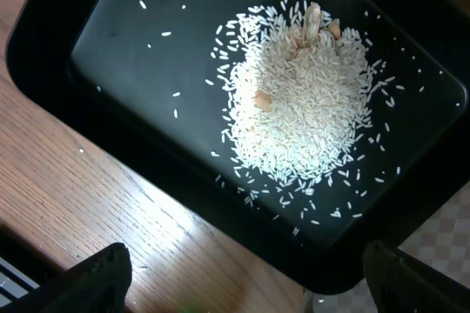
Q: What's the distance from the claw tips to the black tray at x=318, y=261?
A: 157 millimeters
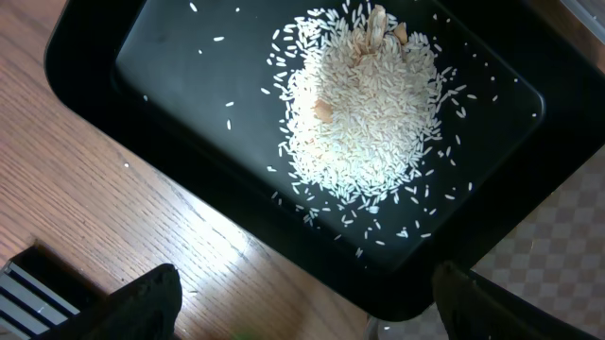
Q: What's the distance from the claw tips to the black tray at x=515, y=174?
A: 177 millimeters
